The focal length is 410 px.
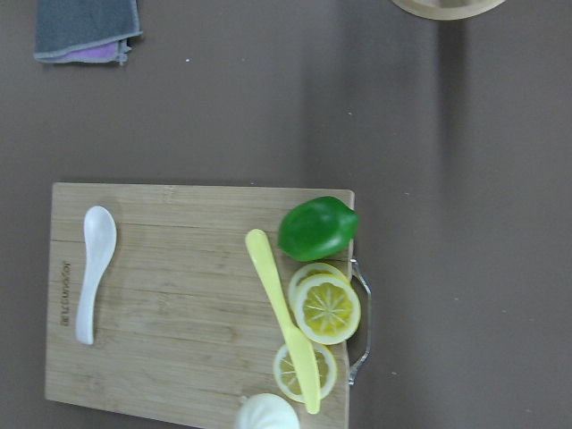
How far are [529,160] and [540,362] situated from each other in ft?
0.563

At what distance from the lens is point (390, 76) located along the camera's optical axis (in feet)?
1.259

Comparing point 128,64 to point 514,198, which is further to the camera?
point 128,64

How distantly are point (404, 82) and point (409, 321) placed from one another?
21.8 centimetres

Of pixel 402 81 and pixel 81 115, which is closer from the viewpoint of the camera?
pixel 402 81

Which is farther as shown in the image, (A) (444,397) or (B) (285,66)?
(B) (285,66)

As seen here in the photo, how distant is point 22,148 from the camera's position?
48.6 centimetres

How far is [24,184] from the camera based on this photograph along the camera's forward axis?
48.5cm

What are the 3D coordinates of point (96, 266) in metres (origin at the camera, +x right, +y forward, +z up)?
(-0.197, 0.426, -0.055)

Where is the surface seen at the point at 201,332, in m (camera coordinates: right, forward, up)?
(-0.084, 0.408, -0.118)

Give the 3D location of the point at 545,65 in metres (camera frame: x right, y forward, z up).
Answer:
(0.221, 0.352, 0.126)

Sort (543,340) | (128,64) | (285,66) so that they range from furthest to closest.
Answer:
1. (128,64)
2. (285,66)
3. (543,340)

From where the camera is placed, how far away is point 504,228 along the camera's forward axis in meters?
0.357

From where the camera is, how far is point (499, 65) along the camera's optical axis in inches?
14.21

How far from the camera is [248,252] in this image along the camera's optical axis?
397 mm

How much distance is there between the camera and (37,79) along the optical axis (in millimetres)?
484

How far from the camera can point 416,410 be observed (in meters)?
0.371

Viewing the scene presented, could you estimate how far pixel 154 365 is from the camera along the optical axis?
1.376 ft

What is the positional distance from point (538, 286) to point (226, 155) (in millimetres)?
309

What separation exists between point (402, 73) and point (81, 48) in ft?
1.141

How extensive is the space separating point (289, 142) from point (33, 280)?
33.9 cm

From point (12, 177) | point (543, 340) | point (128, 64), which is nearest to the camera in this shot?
point (543, 340)

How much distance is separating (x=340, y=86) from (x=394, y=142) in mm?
75
